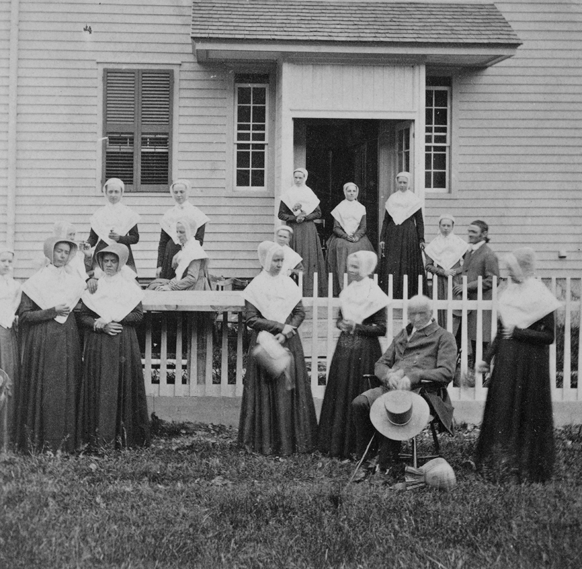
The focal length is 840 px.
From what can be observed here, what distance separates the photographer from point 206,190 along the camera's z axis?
1262cm

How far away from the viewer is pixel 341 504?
5629 millimetres

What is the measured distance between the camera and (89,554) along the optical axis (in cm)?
455

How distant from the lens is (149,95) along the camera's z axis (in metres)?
12.5

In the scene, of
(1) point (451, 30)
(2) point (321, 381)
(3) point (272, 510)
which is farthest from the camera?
(1) point (451, 30)

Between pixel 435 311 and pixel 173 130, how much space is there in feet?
19.4

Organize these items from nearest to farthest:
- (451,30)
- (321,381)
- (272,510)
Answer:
1. (272,510)
2. (321,381)
3. (451,30)

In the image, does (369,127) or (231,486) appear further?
(369,127)

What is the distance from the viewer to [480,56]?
39.2 ft

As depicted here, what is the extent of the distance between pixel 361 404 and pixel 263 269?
1582 mm

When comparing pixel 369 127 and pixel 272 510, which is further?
pixel 369 127

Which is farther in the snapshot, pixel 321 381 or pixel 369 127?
pixel 369 127

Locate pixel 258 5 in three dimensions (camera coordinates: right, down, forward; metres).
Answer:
(-0.48, -4.08, 12.24)

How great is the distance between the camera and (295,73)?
11.9 metres

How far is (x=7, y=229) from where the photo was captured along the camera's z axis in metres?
12.3

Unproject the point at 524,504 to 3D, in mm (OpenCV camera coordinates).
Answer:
(1557, 1464, 5574)

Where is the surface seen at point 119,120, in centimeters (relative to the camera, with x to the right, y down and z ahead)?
(-257, -245, 1254)

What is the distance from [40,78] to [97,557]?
31.0 ft

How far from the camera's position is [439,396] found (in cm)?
659

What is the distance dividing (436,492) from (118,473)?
2400 mm

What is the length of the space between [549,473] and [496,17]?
8055 millimetres

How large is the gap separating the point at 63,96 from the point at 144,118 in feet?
4.04

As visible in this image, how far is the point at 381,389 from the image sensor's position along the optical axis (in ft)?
22.1
